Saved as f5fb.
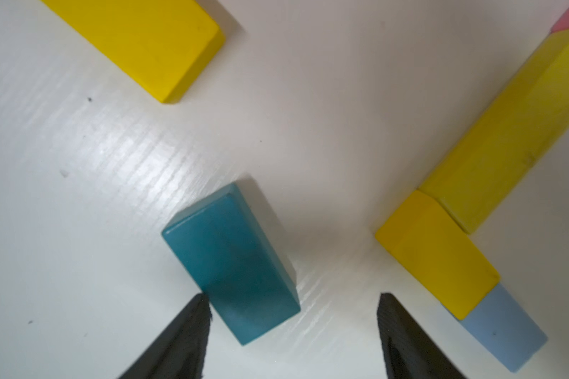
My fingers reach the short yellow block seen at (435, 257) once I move 6.6 cm right, 0.8 cm up and 2.1 cm forward.
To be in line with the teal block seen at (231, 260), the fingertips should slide 2.3 cm left.
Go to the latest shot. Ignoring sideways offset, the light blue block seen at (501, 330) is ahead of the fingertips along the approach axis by 2.0 cm.
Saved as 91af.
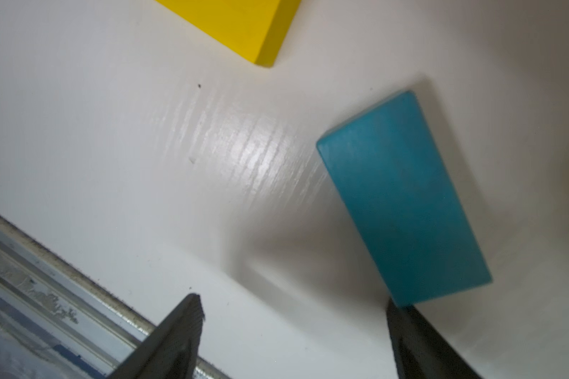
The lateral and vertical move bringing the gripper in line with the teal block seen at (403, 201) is 3.5 cm right and 4.8 cm up.
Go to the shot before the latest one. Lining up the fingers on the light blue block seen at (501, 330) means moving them 11.5 cm right and 4.1 cm down.
